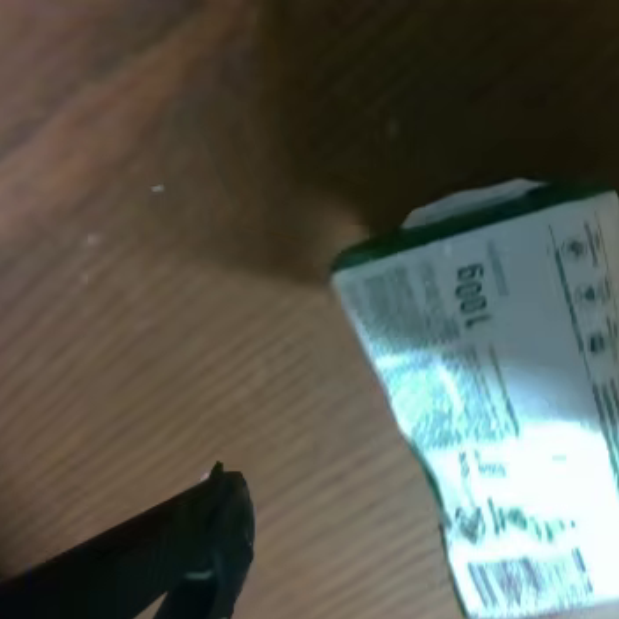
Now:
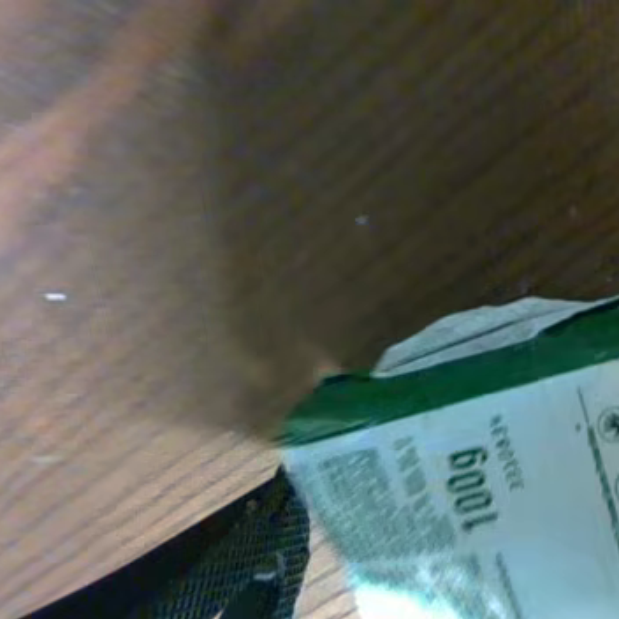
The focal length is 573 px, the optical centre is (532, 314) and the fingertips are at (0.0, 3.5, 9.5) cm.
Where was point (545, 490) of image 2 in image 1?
[525, 296]
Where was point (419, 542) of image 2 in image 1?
[433, 337]
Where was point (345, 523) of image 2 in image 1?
[381, 325]
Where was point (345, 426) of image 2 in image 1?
[383, 253]
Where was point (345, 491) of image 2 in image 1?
[382, 301]
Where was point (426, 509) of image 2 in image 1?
[439, 311]
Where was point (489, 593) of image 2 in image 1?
[484, 375]
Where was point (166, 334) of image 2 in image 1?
[242, 216]
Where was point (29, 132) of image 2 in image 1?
[144, 60]
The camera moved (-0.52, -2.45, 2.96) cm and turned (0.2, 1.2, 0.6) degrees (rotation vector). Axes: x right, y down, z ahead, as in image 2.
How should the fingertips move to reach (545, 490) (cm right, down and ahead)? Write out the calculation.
Match in image 1: (525, 296)
Lens distortion: small
Corrected for the turn = (525, 296) rotated by (-0.2, -1.2, -0.6) degrees = (513, 298)
Shift in y = 298 - 490 = -192 px
Pixels from centre = 298 - 314 = -16 px
Depth = (focal length * move down - pixels from centre * move ahead) / shift = (573 * (-2.45) - (-16) * 2.96) / (-192) = (-1403.85 - (-47.36)) / (-192) = -1356.49 / (-192) = 7.1 cm
Right of the camera = (x - centre x) * depth / focal length = (545 - 532) * 7.1 / 573 = 0.2 cm
Down from the camera = (y - centre y) * depth / focal length = (490 - 314) * 7.1 / 573 = 2.2 cm
From the fingertips = (right, down, depth) - fingertips = (0.2, 2.2, 7.1) - (0.0, 3.5, 9.5) = (0.2, -1.3, -2.4) cm
Would the fingertips close on that exact spot? no
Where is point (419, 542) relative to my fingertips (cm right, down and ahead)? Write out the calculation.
Match in image 1: (433, 337)
Lens distortion: small
Corrected for the turn = (433, 337) rotated by (-0.2, -1.2, -0.6) degrees = (421, 340)
Shift in y = 340 - 542 = -202 px
Pixels from centre = 340 - 314 = 26 px
Depth = (focal length * move down - pixels from centre * move ahead) / shift = (573 * (-2.45) - 26 * 2.96) / (-202) = (-1403.85 - 76.96) / (-202) = -1480.81 / (-202) = 7.3 cm
Right of the camera = (x - centre x) * depth / focal length = (419 - 532) * 7.3 / 573 = -1.4 cm
Down from the camera = (y - centre y) * depth / focal length = (542 - 314) * 7.3 / 573 = 2.9 cm
From the fingertips = (right, down, depth) - fingertips = (-1.4, 2.9, 7.3) - (0.0, 3.5, 9.5) = (-1.4, -0.6, -2.2) cm
Would the fingertips close on that exact spot? maybe
